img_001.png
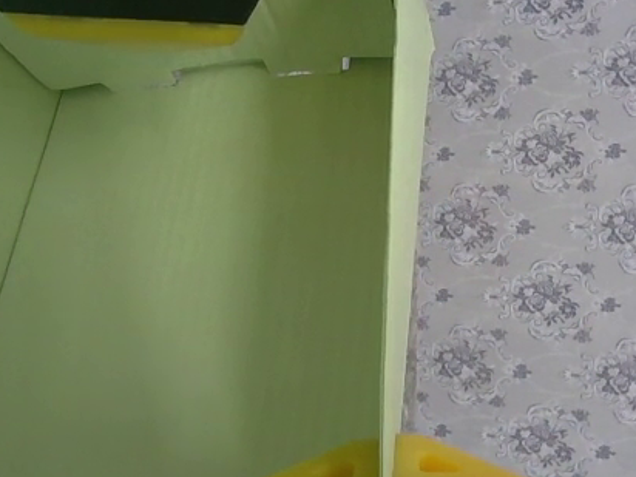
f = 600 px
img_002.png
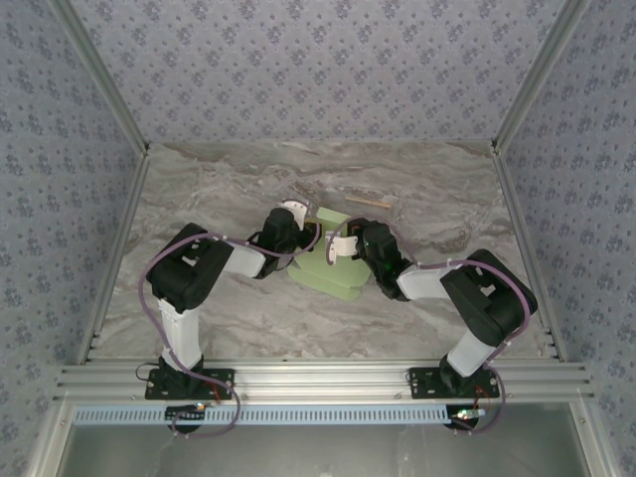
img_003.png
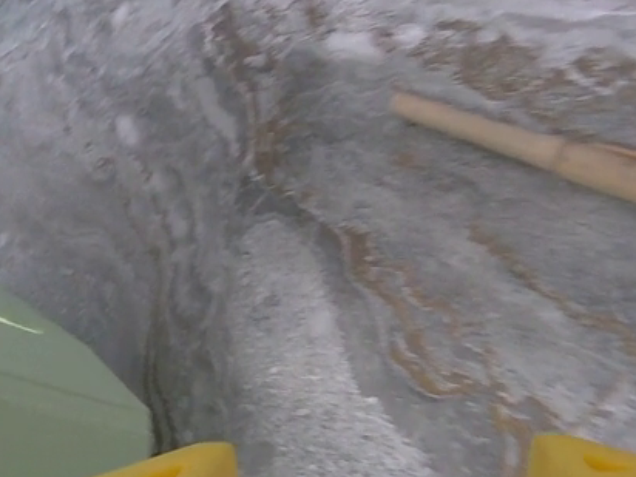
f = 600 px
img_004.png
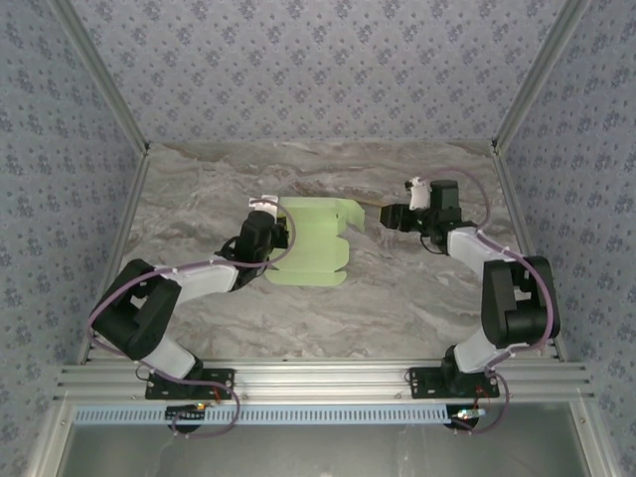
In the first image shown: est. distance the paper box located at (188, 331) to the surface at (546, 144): 357 millimeters
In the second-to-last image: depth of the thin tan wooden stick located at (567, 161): 194 millimeters
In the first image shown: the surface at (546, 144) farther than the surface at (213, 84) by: 244 millimeters
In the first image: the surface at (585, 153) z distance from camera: 439 millimeters
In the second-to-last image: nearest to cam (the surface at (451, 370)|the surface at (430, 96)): The surface at (451, 370)
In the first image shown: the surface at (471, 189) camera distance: 477 millimeters
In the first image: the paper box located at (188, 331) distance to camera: 183 millimeters
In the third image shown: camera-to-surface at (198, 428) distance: 257 millimeters
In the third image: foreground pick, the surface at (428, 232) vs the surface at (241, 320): The surface at (428, 232)
